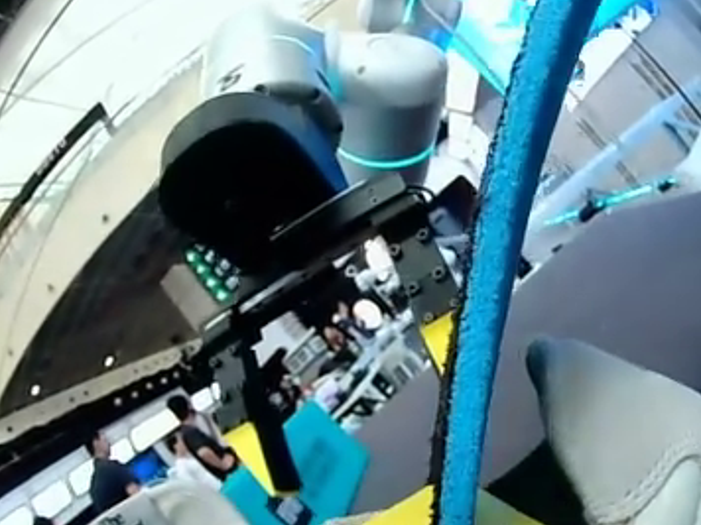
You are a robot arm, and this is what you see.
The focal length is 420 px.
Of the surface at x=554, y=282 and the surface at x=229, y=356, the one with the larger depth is the surface at x=554, y=282.
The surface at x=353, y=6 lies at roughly 512.0 cm from the camera.
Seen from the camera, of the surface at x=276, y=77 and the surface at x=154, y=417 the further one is the surface at x=154, y=417.
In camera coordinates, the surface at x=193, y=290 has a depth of 644.1 cm.
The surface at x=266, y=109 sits 16.5 cm from the camera.
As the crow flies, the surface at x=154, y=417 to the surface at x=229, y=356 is 690.4 cm.
